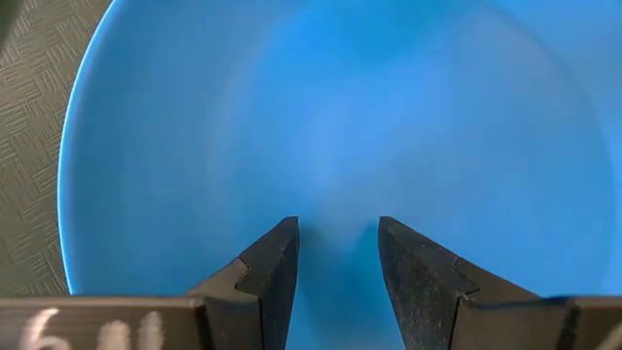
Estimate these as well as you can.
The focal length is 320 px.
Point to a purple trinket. Not in the image.
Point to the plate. column 330, row 116
